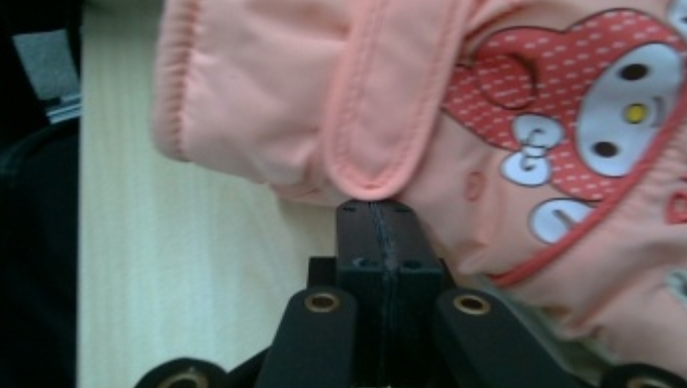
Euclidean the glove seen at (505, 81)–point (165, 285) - 143 mm
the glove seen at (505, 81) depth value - 102 mm
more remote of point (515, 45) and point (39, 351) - point (39, 351)
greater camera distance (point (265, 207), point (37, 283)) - point (37, 283)
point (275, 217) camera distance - 182 mm
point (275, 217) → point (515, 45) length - 111 mm
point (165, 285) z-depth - 170 mm
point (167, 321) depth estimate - 162 mm
